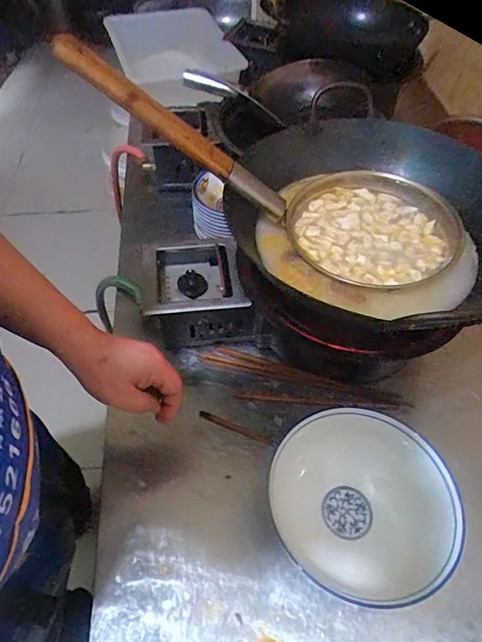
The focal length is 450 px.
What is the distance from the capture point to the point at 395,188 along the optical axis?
0.67 m

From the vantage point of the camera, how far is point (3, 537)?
334 millimetres

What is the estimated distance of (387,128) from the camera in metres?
0.65

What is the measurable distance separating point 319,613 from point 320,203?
1.731 feet

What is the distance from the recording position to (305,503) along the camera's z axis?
1.694ft

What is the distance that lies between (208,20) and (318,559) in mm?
1331

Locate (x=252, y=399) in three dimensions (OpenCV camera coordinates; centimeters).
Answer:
(1.6, 11.4, 64.8)

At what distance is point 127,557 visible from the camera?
1.682ft

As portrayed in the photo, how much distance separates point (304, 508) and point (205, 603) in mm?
149

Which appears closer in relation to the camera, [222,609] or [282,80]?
[222,609]

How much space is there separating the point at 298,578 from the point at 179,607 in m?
0.14

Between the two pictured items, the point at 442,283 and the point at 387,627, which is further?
the point at 442,283

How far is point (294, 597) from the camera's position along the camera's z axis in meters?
0.49

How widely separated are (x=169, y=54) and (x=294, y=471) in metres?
1.11

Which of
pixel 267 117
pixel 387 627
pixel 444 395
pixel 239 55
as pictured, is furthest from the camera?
pixel 239 55

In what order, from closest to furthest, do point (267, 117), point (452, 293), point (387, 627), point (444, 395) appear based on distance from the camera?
point (387, 627) < point (452, 293) < point (444, 395) < point (267, 117)

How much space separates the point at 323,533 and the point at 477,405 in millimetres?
305

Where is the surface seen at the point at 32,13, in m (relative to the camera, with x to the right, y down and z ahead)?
(-1.060, -1.558, 2.260)

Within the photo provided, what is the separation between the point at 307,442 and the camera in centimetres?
53.0

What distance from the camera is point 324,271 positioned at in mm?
574

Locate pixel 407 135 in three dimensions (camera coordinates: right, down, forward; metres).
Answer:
(0.242, -0.271, 0.649)

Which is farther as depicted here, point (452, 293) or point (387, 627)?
point (452, 293)

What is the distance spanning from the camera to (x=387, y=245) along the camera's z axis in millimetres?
607
